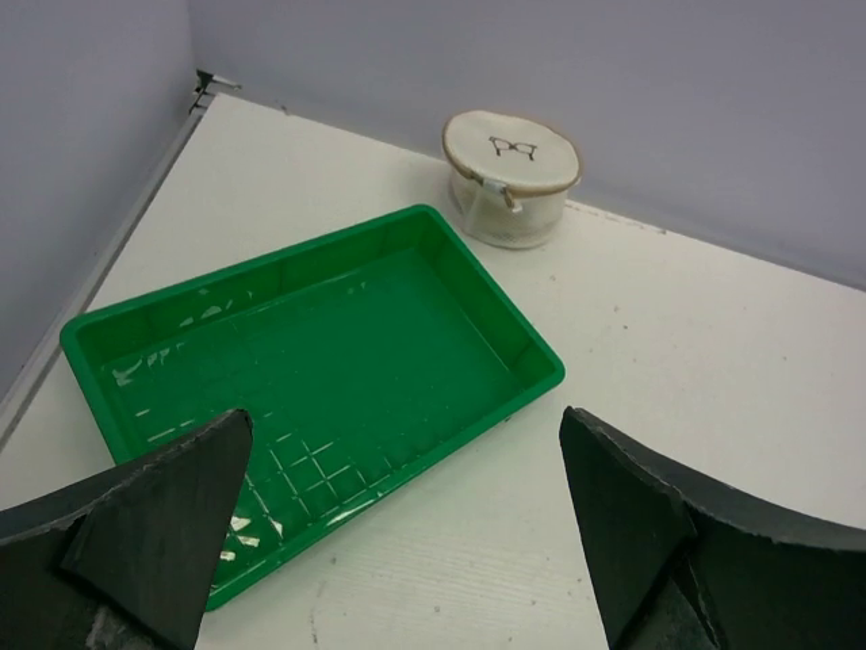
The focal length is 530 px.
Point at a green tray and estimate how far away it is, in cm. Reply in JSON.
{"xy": [368, 344], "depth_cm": 53.4}
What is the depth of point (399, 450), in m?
0.484
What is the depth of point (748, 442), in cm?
61.3
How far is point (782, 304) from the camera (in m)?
0.776
